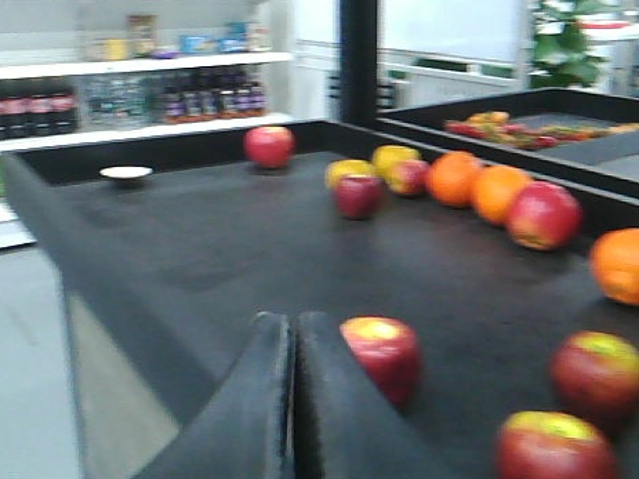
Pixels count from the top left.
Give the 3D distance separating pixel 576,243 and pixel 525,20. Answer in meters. 1.13 m
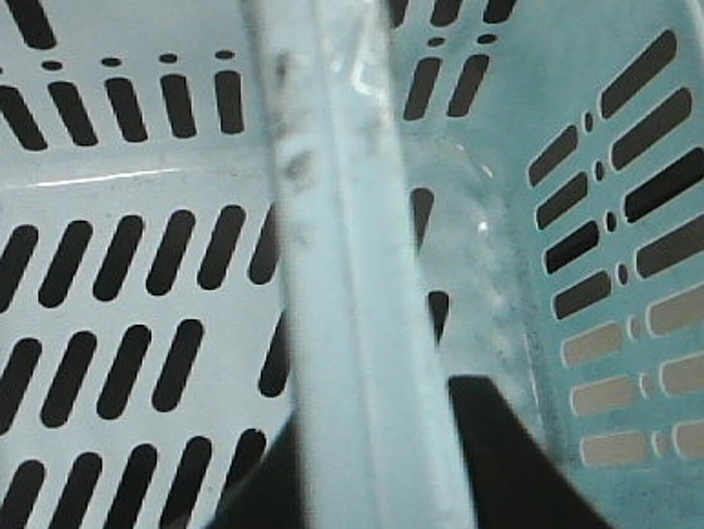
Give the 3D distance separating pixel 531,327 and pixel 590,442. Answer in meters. 0.05 m
